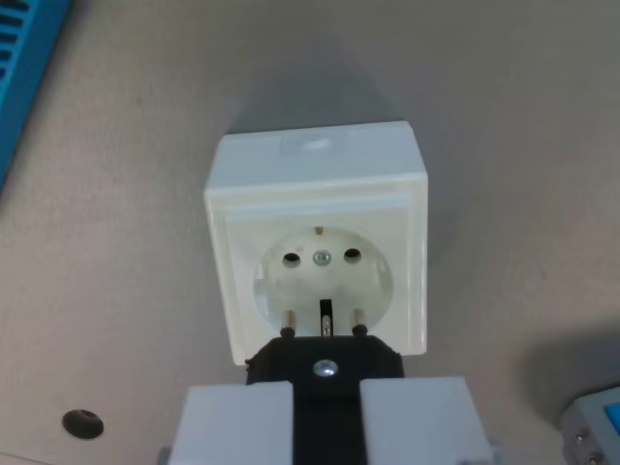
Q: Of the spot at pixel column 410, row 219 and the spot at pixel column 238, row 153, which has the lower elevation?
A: The spot at pixel column 238, row 153.
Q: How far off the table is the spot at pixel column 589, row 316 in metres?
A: 0.000 metres.
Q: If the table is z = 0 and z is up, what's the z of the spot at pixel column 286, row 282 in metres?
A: 0.035 metres.
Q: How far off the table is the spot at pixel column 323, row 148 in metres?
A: 0.023 metres.
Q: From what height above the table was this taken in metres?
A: 0.194 metres.
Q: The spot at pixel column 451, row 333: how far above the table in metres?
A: 0.000 metres.
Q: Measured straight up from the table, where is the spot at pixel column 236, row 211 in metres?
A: 0.050 metres.
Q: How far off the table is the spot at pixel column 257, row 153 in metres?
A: 0.023 metres.
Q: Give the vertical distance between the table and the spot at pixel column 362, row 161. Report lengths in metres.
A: 0.036 metres.
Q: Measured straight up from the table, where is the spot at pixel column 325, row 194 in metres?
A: 0.050 metres.
